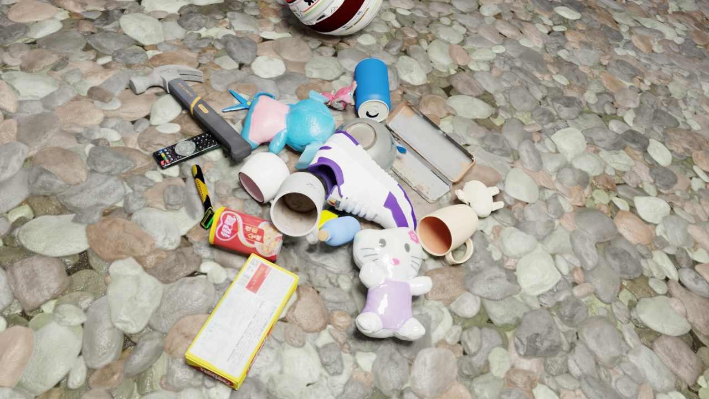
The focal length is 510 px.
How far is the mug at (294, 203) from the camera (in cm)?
88.8
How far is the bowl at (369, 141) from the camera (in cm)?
104.4
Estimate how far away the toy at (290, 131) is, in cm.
105.0
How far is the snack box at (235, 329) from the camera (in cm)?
80.9
